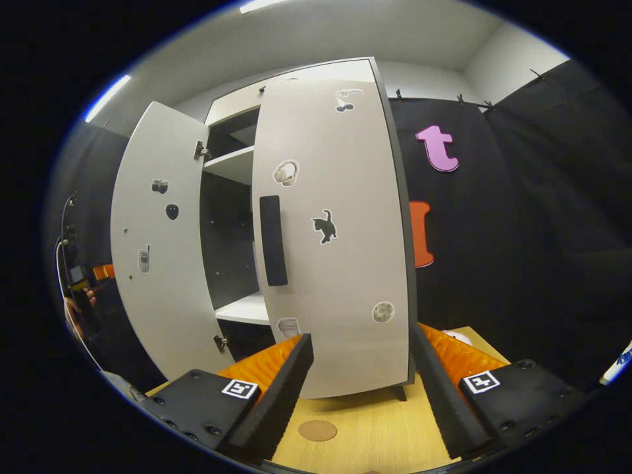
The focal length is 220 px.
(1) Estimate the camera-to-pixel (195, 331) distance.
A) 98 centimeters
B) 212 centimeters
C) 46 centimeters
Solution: C
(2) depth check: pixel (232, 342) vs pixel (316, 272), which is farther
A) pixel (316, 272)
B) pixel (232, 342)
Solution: B
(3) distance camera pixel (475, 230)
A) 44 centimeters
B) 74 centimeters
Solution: B
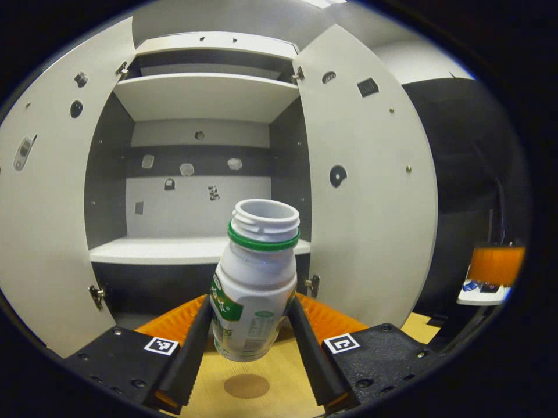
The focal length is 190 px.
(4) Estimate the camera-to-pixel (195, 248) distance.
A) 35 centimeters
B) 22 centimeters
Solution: A
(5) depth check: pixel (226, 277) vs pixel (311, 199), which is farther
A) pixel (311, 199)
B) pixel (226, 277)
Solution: A
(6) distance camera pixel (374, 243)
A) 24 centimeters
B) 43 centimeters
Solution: A
